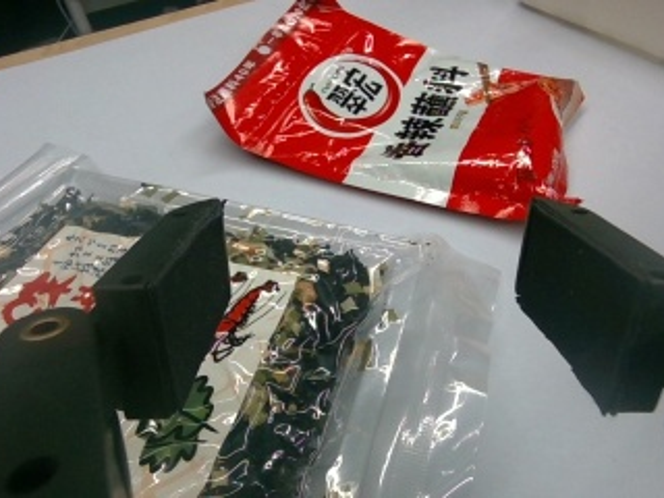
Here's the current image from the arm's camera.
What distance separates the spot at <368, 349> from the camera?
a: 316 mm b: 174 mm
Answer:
b
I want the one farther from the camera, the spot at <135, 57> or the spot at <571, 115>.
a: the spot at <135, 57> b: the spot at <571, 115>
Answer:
a
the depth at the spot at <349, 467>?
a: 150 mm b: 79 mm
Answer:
a
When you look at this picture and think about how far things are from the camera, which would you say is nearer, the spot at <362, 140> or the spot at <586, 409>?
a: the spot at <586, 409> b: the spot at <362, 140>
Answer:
a
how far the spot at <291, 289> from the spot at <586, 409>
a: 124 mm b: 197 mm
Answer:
a
